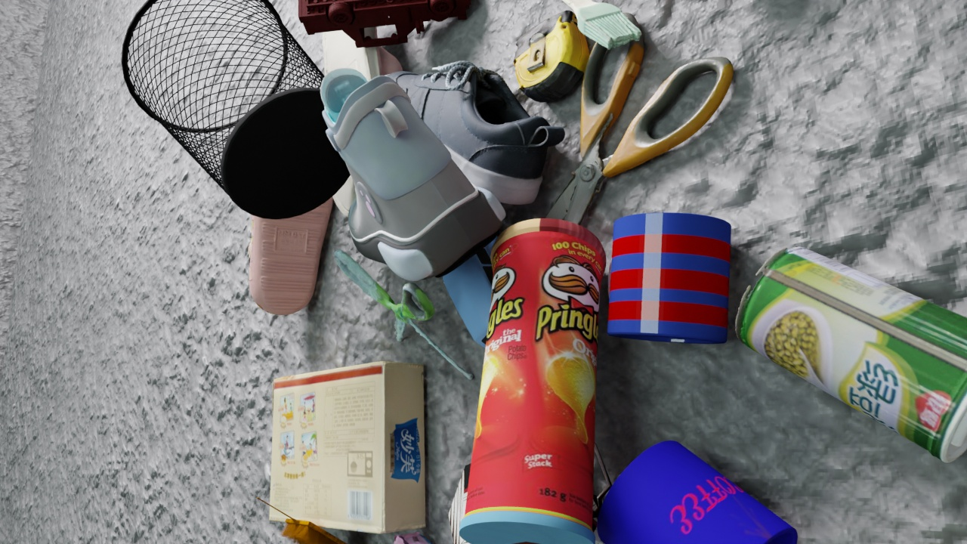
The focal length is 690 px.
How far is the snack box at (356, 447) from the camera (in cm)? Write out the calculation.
Edge pixels: (347, 366), (347, 531)
Physical span across the line of sight ≈ 16.8 cm
Span in the image = 531 - 366 = 165 px
Distance from the camera = focal length * physical span / span in the image = 690 * 16.8 / 165 = 70.3 cm
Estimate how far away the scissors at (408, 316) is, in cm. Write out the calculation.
Edge pixels: (334, 253), (473, 378)
Physical span across the line of sight ≈ 16.9 cm
Span in the image = sqrt((473 - 334)^2 + (378 - 253)^2) = 187 px
Distance from the camera = focal length * physical span / span in the image = 690 * 16.9 / 187 = 62.4 cm
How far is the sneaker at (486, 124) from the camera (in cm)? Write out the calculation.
Edge pixels: (390, 74), (537, 195)
Physical span across the line of sight ≈ 17.0 cm
Span in the image = sqrt((537 - 390)^2 + (195 - 74)^2) = 190 px
Distance from the camera = focal length * physical span / span in the image = 690 * 17.0 / 190 = 61.7 cm
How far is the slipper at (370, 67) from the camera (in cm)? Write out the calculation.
Edge pixels: (330, 32), (346, 215)
Physical span across the line of sight ≈ 20.4 cm
Span in the image = sqrt((346 - 330)^2 + (215 - 32)^2) = 184 px
Distance from the camera = focal length * physical span / span in the image = 690 * 20.4 / 184 = 76.5 cm
